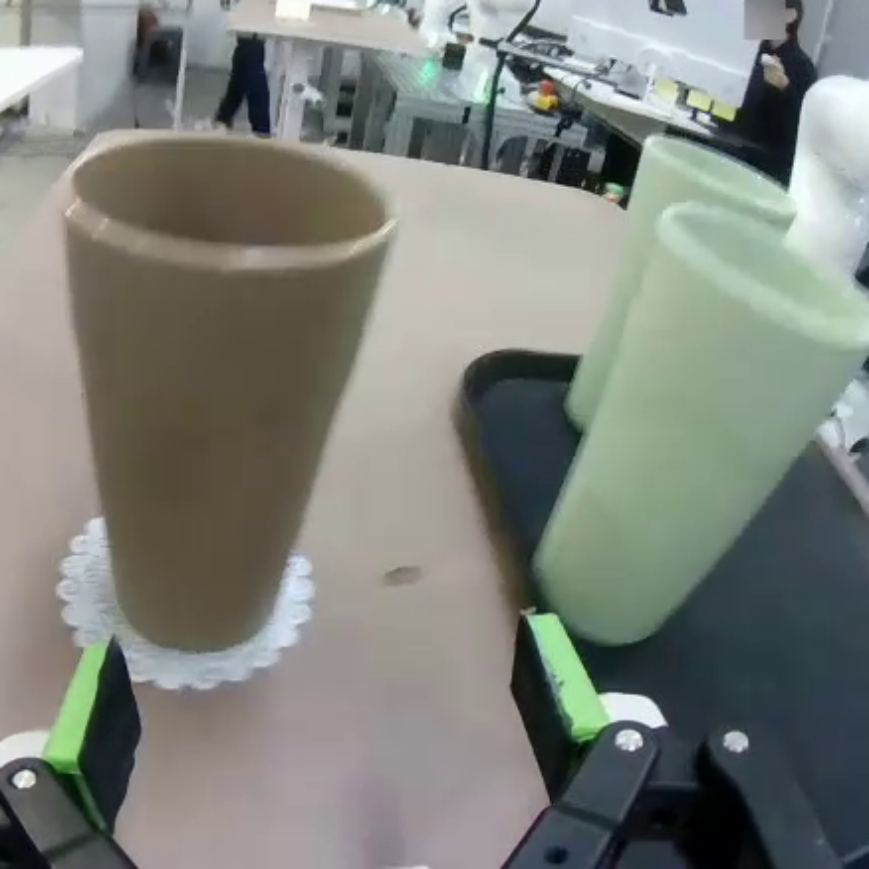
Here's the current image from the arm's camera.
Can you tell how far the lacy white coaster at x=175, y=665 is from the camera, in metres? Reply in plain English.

The range from the camera to the lacy white coaster at x=175, y=665 is 0.240 m.

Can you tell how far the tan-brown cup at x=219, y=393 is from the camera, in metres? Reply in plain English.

The range from the camera to the tan-brown cup at x=219, y=393 is 0.166 m.

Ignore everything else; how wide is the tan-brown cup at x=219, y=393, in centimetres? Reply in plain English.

The tan-brown cup at x=219, y=393 is approximately 7.0 cm in width.

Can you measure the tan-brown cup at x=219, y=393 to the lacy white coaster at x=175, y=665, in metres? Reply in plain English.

The lacy white coaster at x=175, y=665 lies at a distance from the tan-brown cup at x=219, y=393 of about 0.124 m.

